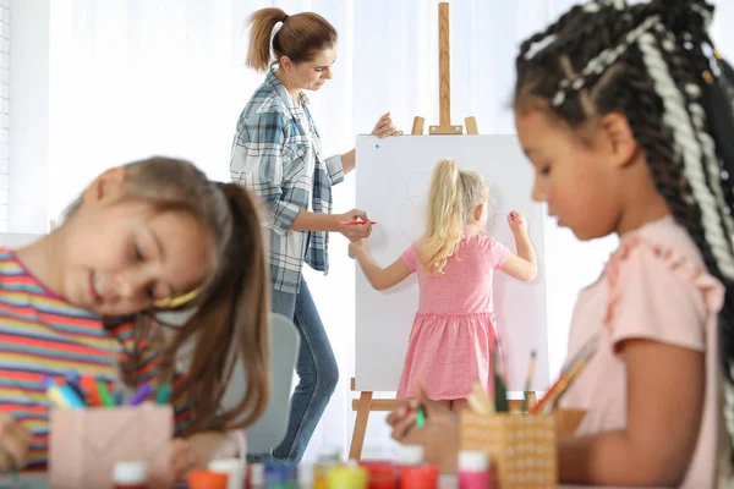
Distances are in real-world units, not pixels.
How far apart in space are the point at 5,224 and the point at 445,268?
97.5 inches

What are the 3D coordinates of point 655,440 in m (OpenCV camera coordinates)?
(0.26, 0.18, 0.80)

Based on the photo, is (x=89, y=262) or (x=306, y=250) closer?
(x=89, y=262)

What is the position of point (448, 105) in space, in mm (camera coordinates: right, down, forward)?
(301, -515, 3311)

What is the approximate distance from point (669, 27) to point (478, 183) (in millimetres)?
2202

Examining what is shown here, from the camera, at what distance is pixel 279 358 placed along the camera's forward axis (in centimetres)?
164

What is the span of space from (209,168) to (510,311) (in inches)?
71.6

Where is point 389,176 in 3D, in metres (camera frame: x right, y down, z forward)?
(0.08, -0.25, 3.26)

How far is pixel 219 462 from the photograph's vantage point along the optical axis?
27.4 inches

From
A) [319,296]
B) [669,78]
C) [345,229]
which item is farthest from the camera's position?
[319,296]

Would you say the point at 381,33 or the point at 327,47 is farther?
the point at 381,33

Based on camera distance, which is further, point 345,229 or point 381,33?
point 381,33

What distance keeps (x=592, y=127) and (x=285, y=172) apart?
2.08 meters

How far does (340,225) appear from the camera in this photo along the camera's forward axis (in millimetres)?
2994

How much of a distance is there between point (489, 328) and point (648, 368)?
2239mm

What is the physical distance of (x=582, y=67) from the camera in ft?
3.03

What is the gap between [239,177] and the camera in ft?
9.74

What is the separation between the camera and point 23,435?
85 centimetres

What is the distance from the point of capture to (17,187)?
4387 mm

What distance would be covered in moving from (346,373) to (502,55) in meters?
1.66

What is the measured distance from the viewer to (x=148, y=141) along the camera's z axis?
4.41m

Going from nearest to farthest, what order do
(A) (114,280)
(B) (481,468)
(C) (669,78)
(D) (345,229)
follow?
(B) (481,468), (C) (669,78), (A) (114,280), (D) (345,229)

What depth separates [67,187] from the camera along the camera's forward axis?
4445 millimetres
